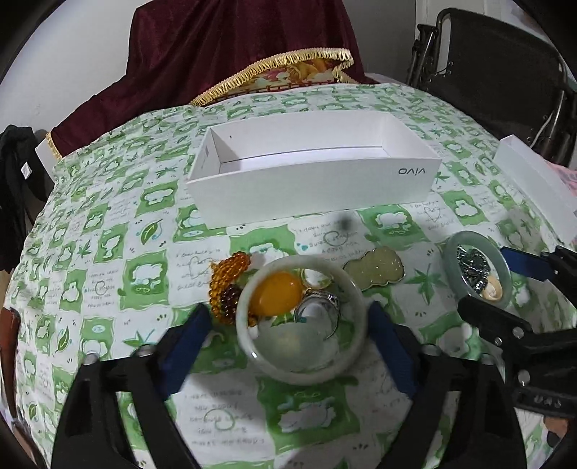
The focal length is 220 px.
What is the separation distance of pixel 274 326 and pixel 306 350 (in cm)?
2.2

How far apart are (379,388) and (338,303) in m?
0.06

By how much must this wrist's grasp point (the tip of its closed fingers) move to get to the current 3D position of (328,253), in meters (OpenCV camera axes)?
(0.026, -0.029, 0.011)

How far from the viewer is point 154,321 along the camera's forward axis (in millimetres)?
116

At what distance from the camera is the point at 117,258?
14.7 cm

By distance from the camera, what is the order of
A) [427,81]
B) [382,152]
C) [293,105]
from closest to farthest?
1. [382,152]
2. [293,105]
3. [427,81]

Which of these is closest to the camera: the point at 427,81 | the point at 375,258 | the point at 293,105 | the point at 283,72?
the point at 375,258

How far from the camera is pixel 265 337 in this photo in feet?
0.37

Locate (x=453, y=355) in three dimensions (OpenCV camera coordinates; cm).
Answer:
(9.7, 6.5, 9.1)

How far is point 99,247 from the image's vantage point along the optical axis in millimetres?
155

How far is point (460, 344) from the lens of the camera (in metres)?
0.09

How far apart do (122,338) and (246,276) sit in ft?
0.33

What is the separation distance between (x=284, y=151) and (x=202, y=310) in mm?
177

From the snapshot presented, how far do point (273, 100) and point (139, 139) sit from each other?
0.26 metres

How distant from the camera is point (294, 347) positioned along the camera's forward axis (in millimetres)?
108

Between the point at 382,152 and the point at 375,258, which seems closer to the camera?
the point at 375,258

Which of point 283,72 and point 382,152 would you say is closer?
point 382,152

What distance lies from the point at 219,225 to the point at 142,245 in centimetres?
7.0

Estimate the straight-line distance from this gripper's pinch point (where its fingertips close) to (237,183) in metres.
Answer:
0.08

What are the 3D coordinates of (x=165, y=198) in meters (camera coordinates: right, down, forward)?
(-0.120, -0.045, 0.187)

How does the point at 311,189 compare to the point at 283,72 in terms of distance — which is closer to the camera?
the point at 311,189

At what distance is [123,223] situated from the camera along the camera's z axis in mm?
170

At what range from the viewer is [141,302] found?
0.12 meters

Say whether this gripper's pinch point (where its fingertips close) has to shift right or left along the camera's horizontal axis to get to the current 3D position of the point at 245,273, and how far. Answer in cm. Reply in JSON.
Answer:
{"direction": "left", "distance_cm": 2.7}

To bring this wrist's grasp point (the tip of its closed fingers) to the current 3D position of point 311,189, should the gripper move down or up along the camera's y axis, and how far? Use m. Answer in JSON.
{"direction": "up", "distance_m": 0.072}

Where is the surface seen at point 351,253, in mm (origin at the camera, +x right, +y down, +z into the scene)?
(41, 5, 141)

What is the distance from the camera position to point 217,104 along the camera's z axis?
1.145ft
